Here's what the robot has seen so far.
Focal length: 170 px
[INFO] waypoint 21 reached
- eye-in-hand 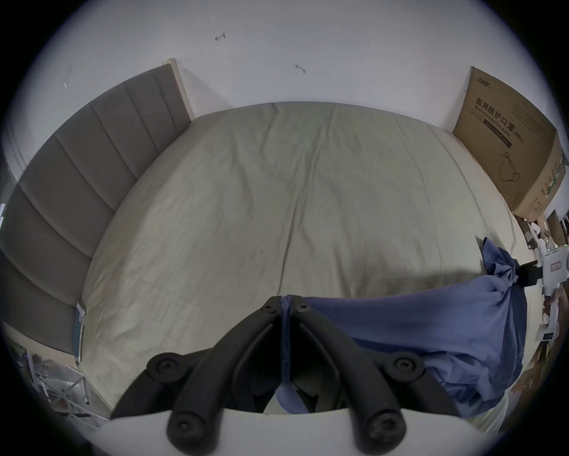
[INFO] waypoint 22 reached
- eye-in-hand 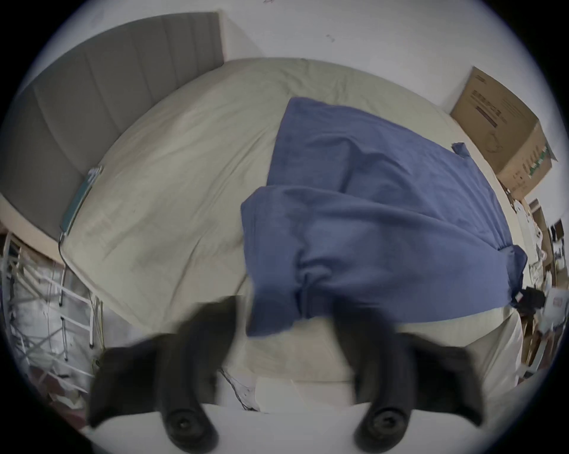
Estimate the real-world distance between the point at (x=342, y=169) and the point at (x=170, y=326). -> About 0.250 m
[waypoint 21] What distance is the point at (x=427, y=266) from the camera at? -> About 0.206 m
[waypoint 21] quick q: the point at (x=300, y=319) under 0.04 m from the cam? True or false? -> False
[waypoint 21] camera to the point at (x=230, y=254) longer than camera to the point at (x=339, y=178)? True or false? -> False
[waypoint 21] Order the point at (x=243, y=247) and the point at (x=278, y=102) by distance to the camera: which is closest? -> The point at (x=243, y=247)
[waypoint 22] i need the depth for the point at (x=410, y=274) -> About 0.150 m
